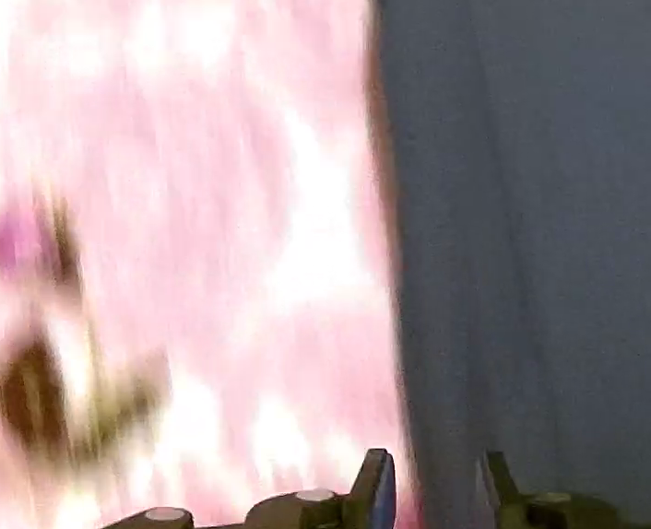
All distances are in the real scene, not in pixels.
| measured distance pixel <406, 260> to pixel <64, 39> | 198 mm |
| Euclidean distance pixel <450, 347> to pixel <597, 328> | 67 mm |
| direct distance pixel <348, 366>–pixel <482, 135> | 124 mm |
| distance camera to pixel <195, 177> | 285 mm |
| camera range to pixel <597, 328> | 271 mm |
| depth at pixel <450, 347> | 261 mm |
